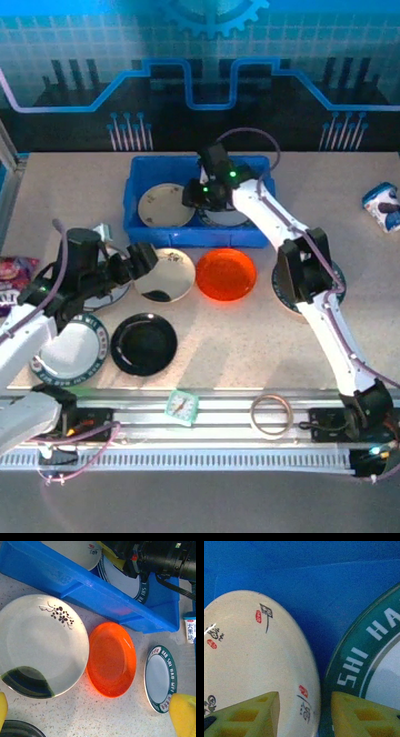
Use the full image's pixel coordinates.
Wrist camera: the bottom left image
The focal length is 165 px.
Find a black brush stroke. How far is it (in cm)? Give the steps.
Location: (28, 681)
Opposite edges: (8, 670), (54, 696)
Size in the image = sqrt((54 - 8)**2 + (696 - 670)**2) = 53 px
Physical size ~ 7.2 cm
Depth = focal length * physical size / size in the image = 165 * 7.2 / 53 = 22.4 cm
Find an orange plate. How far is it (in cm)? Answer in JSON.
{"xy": [112, 659], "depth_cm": 34.7}
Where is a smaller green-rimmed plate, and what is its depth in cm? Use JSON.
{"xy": [160, 678], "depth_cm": 46.5}
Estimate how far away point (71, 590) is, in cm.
23.8
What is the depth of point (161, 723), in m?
0.450
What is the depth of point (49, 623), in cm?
26.5
